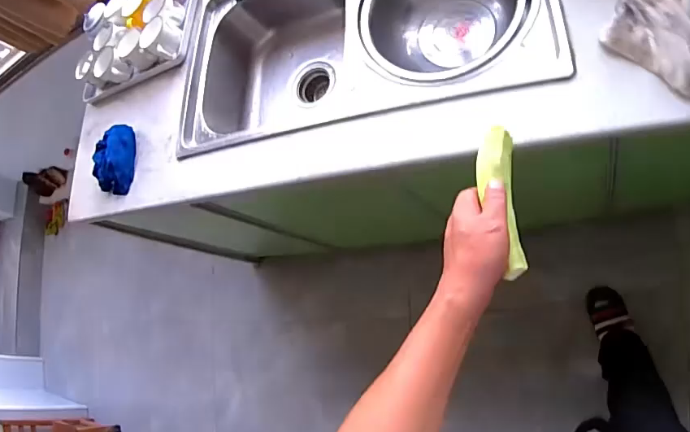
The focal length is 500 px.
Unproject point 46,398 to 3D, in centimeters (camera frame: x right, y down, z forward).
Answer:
(-168.8, 100.4, 228.8)

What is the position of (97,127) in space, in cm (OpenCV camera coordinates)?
(-65.3, -22.1, 118.0)

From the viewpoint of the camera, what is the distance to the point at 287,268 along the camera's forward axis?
1.74 m

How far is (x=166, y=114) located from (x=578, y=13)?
2.724ft

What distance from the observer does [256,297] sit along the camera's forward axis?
1782 millimetres

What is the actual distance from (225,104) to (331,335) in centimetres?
83.1

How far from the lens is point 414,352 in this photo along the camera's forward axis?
423 millimetres

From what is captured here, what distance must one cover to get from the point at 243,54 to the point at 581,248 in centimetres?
93.6

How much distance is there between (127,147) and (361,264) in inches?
33.70

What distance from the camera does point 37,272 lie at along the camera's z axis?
2560 mm

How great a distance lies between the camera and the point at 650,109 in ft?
1.85

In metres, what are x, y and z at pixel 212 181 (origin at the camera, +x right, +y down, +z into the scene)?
(-0.247, -0.063, 0.903)

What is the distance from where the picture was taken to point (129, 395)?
80.04 inches

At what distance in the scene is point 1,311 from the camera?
94.72 inches

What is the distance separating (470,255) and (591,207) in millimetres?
771

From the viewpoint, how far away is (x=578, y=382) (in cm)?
118.4

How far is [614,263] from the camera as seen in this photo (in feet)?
3.80
